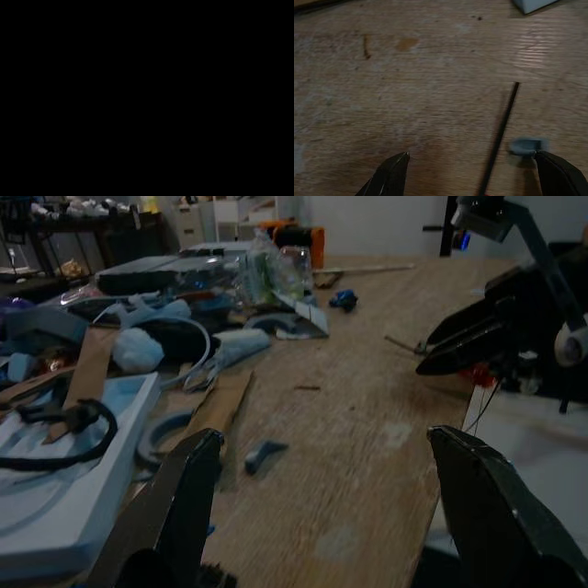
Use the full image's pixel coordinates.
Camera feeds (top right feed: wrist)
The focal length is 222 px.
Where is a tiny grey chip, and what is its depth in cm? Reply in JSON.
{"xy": [527, 146], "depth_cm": 11.7}
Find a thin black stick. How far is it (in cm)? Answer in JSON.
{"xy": [494, 154], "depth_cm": 11.7}
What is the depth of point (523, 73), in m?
0.13
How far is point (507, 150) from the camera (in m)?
0.12
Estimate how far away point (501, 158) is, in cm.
11.6
